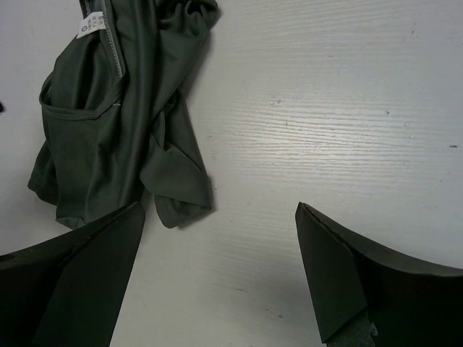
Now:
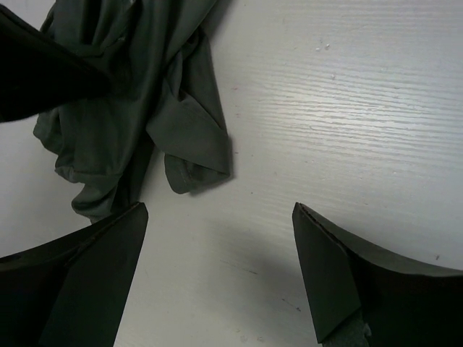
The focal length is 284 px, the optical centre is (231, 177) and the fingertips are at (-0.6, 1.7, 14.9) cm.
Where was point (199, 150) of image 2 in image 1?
[184, 190]
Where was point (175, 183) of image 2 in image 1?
[165, 219]
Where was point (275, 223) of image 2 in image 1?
[253, 245]
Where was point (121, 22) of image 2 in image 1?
[114, 90]
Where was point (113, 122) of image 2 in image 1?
[111, 174]
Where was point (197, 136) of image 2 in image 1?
[182, 178]
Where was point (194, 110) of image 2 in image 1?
[177, 157]
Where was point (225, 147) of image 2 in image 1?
[205, 185]
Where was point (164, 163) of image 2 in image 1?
[155, 203]
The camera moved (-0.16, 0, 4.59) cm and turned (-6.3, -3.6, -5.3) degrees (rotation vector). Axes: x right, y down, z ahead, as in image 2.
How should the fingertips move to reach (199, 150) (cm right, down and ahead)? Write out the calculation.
Same point in image 1: (184, 190)
Lens distortion: small
Corrected for the turn = (184, 190) rotated by (6.3, 3.6, 5.3) degrees = (203, 155)
Shift in y = 155 − 150 = 5 px, too small to triangulate
Depth ≈ 21.9 cm
Right of the camera = (x − centre x) × depth / focal length = (199 − 231) × 21.9 / 284 = -2.5 cm
Down from the camera = (y − centre y) × depth / focal length = (150 − 177) × 21.9 / 284 = -2.1 cm
Offset = (right, down, depth) − fingertips = (-2.5, -2.1, 21.9) − (-0.6, 1.7, 14.9) = (-1.9, -3.8, 7.0) cm
Between the fingers? no
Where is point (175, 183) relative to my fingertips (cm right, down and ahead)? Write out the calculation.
Same point in image 1: (165, 219)
Lens distortion: small
Corrected for the turn = (165, 219) rotated by (6.3, 3.6, 5.3) degrees = (182, 182)
Shift in x = 182 − 175 = 7 px, too small to triangulate
Depth ≈ 23.2 cm
Right of the camera = (x − centre x) × depth / focal length = (175 − 231) × 23.2 / 284 = -4.6 cm
Down from the camera = (y − centre y) × depth / focal length = (183 − 177) × 23.2 / 284 = 0.5 cm
Offset = (right, down, depth) − fingertips = (-4.6, 0.5, 23.2) − (-0.6, 1.7, 14.9) = (-4.0, -1.2, 8.3) cm
Between the fingers? no
